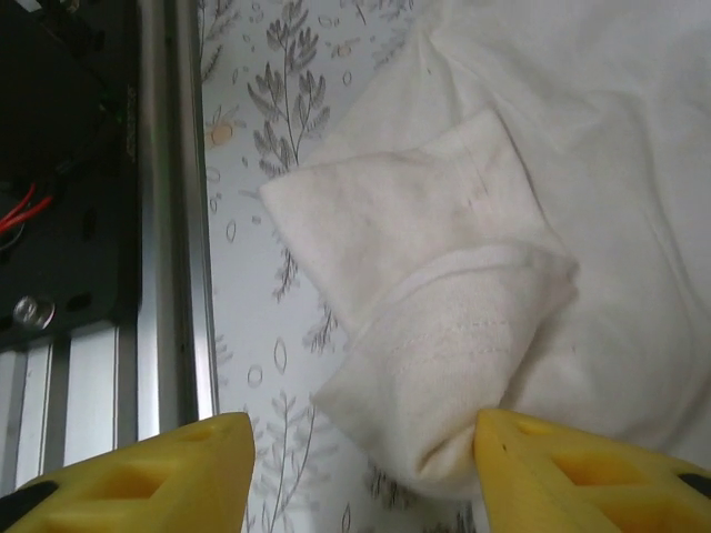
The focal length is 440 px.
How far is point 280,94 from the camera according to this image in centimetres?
19.6

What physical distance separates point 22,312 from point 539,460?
19.3cm

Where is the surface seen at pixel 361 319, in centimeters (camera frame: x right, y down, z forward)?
(0.1, 1.7, 14.1)

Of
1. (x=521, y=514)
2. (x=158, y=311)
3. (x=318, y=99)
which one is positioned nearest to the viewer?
(x=521, y=514)

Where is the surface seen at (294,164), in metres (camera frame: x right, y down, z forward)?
(-0.026, -0.042, 0.180)

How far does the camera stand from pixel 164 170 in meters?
0.198

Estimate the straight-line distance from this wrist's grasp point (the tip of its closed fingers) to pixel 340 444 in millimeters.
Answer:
48

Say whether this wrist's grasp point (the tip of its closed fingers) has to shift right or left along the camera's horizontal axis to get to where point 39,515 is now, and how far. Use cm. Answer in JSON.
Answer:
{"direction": "left", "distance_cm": 4.3}

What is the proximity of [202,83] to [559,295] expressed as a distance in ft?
0.613

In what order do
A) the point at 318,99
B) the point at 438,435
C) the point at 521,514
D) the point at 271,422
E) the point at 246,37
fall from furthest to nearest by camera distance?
the point at 246,37 > the point at 318,99 > the point at 271,422 > the point at 438,435 > the point at 521,514

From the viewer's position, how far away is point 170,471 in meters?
0.070

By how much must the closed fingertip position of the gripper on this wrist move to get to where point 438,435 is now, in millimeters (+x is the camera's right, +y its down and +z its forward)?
(18, 4, 9)

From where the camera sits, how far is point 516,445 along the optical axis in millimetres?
73

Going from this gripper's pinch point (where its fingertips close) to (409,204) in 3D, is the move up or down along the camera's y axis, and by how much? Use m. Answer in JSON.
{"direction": "up", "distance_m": 0.057}

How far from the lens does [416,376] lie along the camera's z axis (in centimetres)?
11.1

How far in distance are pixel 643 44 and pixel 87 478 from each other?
0.217 m

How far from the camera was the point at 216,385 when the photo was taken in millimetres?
153

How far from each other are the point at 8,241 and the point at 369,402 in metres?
0.176

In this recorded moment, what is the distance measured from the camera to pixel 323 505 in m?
0.130

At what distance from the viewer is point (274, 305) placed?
15.8 centimetres

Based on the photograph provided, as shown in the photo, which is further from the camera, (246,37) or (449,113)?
(246,37)

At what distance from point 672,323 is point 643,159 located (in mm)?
59

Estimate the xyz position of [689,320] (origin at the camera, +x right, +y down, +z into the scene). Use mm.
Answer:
(99, 16, 129)

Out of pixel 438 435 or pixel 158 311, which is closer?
pixel 438 435

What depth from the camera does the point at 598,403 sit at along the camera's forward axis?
12.1 cm

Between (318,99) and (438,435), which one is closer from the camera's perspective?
(438,435)

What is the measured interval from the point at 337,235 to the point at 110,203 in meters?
0.104
